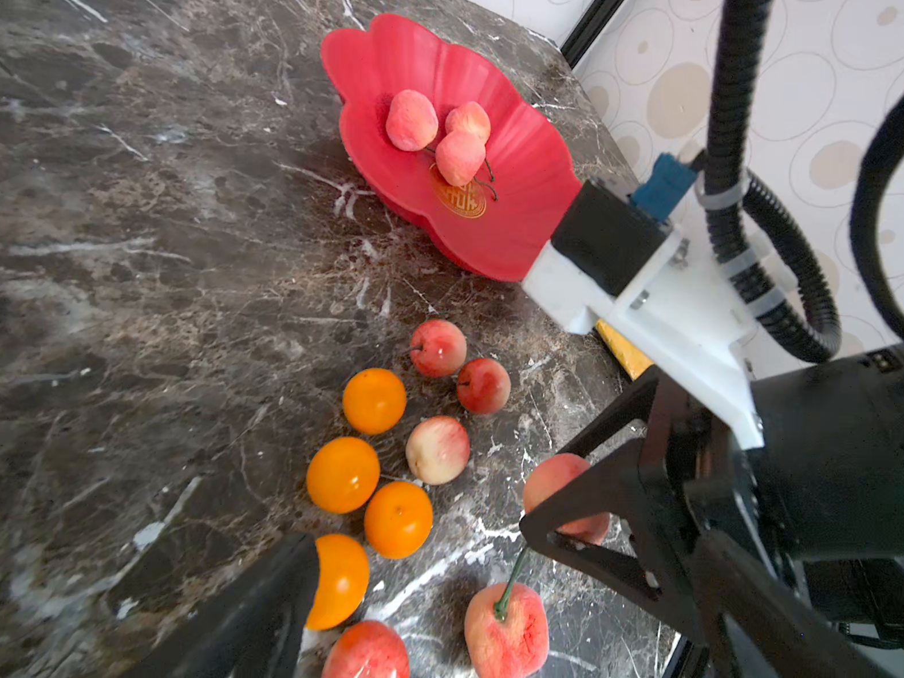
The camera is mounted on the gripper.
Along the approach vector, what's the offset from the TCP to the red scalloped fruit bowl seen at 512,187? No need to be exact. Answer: 14in
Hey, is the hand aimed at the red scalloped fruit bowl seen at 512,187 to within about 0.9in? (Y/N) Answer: N
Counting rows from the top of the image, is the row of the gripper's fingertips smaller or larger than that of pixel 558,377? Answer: larger
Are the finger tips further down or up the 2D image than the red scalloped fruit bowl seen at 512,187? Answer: down
